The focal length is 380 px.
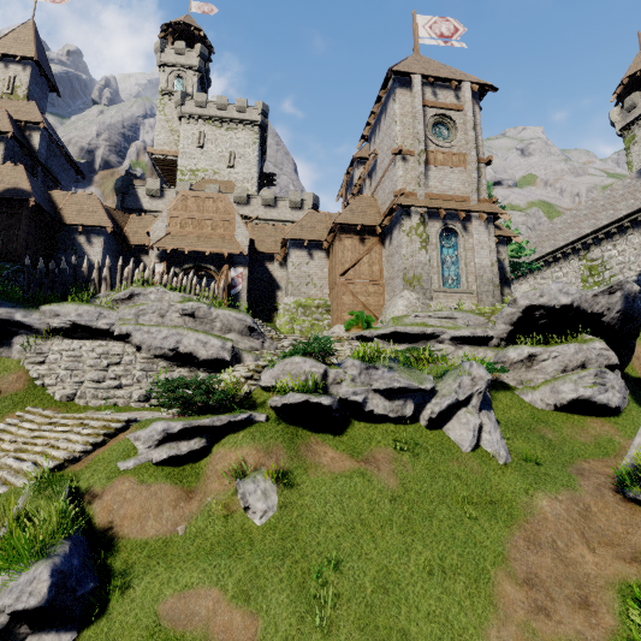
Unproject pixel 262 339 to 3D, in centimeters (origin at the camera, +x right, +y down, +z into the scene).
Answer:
(-279, 93, 1884)

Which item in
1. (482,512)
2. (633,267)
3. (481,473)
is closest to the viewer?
(482,512)

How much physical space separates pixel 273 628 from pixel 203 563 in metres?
1.84

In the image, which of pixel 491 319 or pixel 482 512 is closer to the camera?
pixel 482 512

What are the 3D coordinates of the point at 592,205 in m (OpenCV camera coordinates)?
(20.11, -8.54, 28.00)

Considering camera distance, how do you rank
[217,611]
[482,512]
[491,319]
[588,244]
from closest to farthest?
1. [217,611]
2. [482,512]
3. [491,319]
4. [588,244]

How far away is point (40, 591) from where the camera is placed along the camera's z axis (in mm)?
6339

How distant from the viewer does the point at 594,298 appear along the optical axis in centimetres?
1713

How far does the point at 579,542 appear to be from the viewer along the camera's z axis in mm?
9111

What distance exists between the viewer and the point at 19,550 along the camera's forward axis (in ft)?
21.2

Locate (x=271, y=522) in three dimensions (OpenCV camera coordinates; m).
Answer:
(-1.14, 4.70, 9.01)

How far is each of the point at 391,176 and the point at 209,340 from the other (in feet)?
51.1

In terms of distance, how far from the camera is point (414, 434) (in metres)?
11.4

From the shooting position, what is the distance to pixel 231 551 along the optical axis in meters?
8.22

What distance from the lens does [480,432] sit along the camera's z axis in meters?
12.2

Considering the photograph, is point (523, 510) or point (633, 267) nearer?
point (523, 510)

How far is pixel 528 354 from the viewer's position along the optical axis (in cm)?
1651

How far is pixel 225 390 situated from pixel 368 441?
4.65 meters

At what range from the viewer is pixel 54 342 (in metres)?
16.0

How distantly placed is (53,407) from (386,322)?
15.2m

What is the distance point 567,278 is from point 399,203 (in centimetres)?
1818

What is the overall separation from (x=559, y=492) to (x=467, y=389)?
362 centimetres
